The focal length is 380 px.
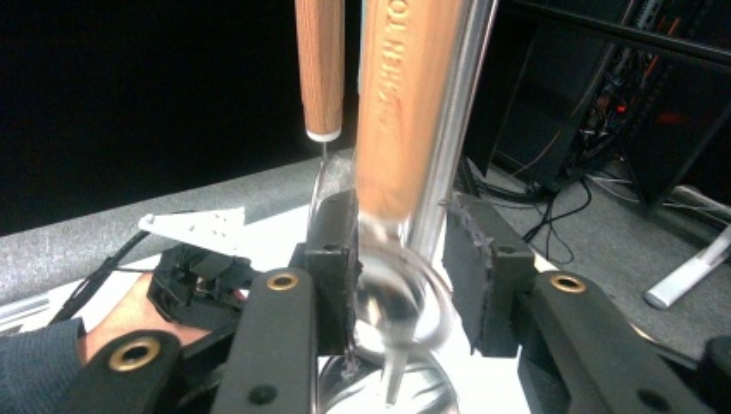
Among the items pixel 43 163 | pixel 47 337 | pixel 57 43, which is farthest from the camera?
pixel 43 163

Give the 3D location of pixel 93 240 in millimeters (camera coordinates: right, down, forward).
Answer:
(-985, 124, 1353)

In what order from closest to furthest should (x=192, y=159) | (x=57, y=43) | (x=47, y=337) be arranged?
(x=47, y=337), (x=57, y=43), (x=192, y=159)

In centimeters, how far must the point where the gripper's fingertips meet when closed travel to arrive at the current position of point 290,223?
43.2

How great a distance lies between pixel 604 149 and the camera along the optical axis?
1.765m

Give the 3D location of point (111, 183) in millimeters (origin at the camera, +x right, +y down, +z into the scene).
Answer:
(-892, -80, 1309)

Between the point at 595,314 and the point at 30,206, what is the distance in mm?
1612

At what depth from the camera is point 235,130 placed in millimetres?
1441

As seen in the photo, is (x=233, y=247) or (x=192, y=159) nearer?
(x=233, y=247)

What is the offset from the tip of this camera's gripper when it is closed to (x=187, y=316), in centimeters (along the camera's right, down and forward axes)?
(-15.3, 8.3, 19.1)

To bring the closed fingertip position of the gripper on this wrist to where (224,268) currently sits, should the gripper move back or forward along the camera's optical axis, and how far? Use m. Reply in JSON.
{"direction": "forward", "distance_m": 0.223}

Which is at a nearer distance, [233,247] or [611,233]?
[233,247]

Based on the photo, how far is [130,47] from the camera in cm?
110.9

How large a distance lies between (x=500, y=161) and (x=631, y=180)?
0.592 metres

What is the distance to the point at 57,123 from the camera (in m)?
1.122

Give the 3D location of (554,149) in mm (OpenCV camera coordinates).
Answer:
(765, -232, 1509)

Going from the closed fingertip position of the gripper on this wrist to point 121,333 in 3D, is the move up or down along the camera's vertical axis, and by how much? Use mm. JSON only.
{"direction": "down", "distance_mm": 98}

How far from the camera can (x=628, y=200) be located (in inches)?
67.99

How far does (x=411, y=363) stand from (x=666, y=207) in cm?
187.5

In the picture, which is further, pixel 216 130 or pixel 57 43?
pixel 216 130

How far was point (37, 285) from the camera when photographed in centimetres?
120.0

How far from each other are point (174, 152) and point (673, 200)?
6.958 feet

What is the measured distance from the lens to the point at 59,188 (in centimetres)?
123.0

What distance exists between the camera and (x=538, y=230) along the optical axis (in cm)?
151.8

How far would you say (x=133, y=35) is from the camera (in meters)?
1.098

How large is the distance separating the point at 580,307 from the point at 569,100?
154.4 cm

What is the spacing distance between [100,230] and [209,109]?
0.616 m
